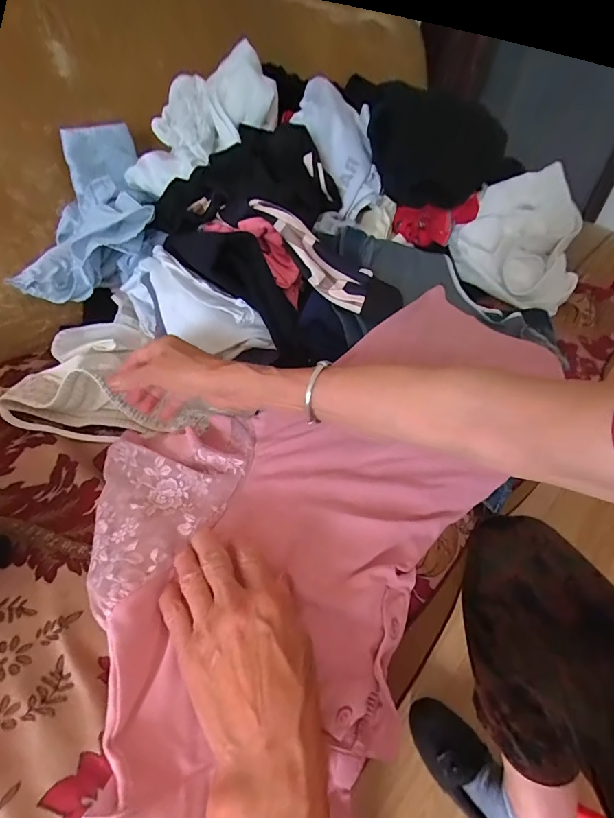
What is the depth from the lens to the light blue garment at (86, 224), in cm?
56.8
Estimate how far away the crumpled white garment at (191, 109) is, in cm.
59.7
